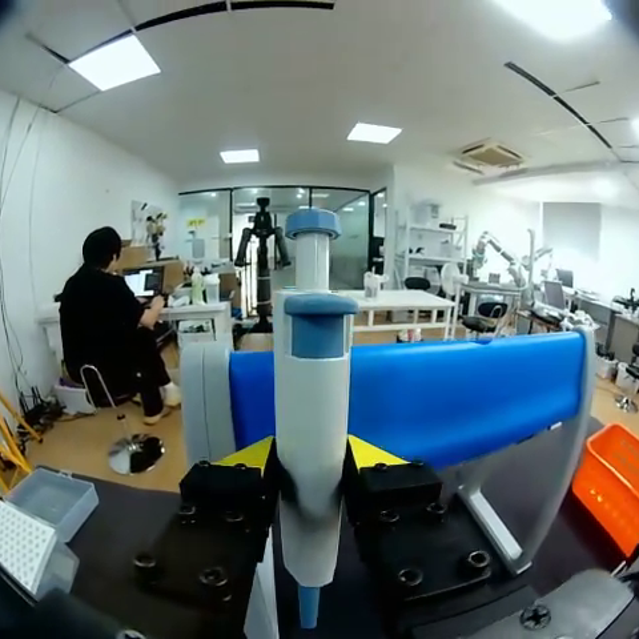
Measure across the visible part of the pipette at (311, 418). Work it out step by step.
Physical span ≈ 2.3 cm
Edge pixels: (275, 415), (347, 421)
Span in pixels = √((347 - 275)² + (421 - 415)²) = 72 px
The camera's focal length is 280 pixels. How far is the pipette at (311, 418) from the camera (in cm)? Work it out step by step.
Distance = focal length × physical span / span in pixels = 280 × 2.3 / 72 = 8.9 cm
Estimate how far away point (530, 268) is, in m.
2.186
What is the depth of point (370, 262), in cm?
574.5
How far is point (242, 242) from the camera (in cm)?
284.1
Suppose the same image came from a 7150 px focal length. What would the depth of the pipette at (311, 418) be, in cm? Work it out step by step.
Distance = focal length × physical span / span in pixels = 7150 × 2.3 / 72 = 228.4 cm
